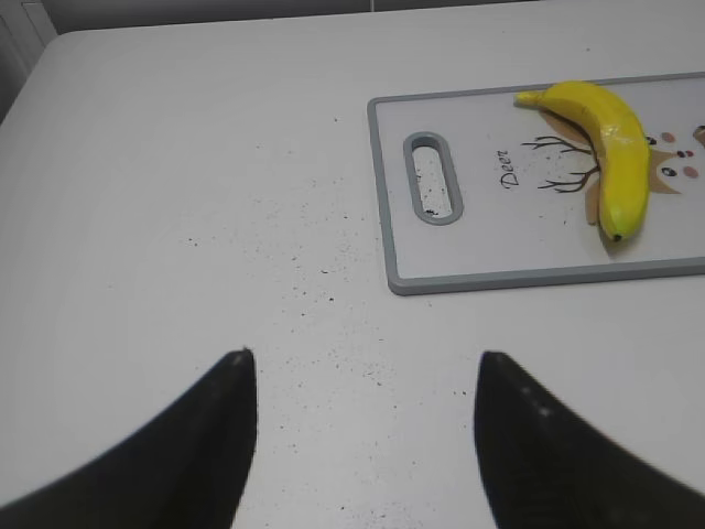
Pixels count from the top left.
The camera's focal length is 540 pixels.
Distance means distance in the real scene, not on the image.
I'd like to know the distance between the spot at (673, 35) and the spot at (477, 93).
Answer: Approximately 24.2 cm.
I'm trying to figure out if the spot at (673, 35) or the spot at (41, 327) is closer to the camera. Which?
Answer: The spot at (41, 327).
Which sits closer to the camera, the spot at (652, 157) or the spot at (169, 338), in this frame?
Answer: The spot at (169, 338).
